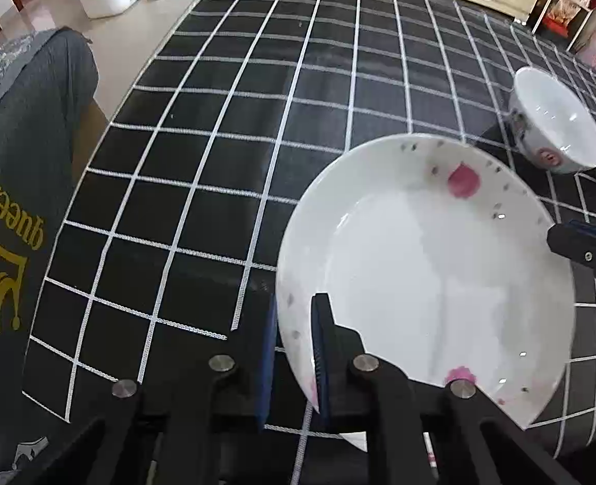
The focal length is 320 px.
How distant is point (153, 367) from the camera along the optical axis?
0.165 meters

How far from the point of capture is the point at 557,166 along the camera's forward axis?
19.0cm

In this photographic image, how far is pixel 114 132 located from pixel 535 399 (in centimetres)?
35.7

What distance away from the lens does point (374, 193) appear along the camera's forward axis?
7.25 inches

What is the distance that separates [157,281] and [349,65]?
24.4cm

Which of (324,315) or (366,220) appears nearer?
(324,315)

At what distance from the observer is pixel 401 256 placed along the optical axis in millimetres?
179

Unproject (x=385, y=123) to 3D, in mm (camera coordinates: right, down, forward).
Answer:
(70, -94, 235)

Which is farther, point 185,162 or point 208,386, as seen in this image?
point 185,162

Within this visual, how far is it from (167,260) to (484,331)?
0.663 feet

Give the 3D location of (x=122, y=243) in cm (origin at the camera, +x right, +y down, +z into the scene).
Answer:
(-11.8, 0.3, 19.1)

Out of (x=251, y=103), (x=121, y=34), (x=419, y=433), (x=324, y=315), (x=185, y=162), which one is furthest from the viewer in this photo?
(x=121, y=34)

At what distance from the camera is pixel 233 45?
266 mm

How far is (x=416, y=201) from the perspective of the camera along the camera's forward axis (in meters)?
0.190

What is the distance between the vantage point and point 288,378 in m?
0.167

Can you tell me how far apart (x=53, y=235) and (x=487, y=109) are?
0.618m

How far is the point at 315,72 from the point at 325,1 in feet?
0.511

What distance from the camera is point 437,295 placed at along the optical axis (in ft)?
0.569

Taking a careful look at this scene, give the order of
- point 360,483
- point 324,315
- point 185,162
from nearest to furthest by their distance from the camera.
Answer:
point 324,315
point 360,483
point 185,162

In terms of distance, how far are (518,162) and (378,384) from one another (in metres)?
0.261

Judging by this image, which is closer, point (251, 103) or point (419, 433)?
point (419, 433)

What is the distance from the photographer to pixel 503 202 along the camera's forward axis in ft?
0.589

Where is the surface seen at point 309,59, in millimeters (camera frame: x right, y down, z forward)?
(12, -169, 260)
